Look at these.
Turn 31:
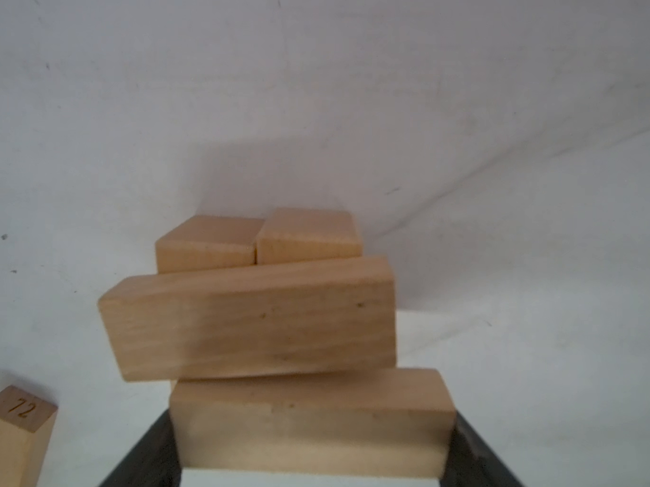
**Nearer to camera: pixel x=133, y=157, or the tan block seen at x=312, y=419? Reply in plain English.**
The tan block seen at x=312, y=419 is in front.

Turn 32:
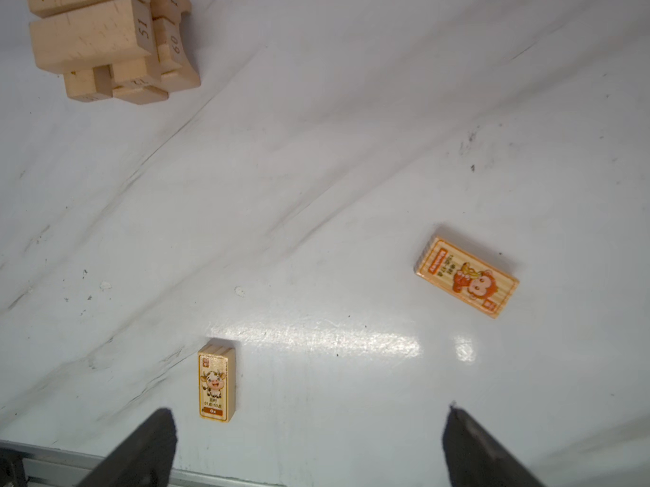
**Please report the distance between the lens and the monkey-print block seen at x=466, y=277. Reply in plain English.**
Around 22.1cm.

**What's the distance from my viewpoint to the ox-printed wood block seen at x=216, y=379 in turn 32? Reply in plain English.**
Roughly 27.0cm.

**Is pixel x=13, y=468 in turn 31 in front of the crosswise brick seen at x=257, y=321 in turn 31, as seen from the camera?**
nope

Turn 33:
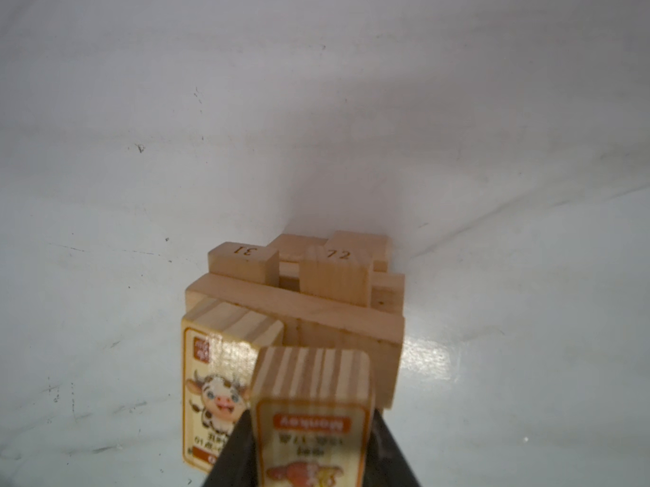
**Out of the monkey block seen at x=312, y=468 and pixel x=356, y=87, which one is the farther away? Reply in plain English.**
Farther: pixel x=356, y=87

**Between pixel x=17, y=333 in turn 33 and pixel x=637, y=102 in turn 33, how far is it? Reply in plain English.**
Estimated: 43.5cm.

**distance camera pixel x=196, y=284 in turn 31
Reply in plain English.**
It's 8.1cm away.

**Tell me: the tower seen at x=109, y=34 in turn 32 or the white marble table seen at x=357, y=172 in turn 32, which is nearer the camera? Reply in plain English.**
It's the tower.

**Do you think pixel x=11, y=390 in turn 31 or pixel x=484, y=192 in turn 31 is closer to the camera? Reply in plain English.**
Pixel x=484, y=192 in turn 31 is in front.

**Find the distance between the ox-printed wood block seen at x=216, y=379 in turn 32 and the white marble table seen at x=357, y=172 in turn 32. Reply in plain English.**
The distance is about 20.0cm.

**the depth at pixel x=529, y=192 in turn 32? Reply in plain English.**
22.0cm.

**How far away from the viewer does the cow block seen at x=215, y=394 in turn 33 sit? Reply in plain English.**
9.9cm.

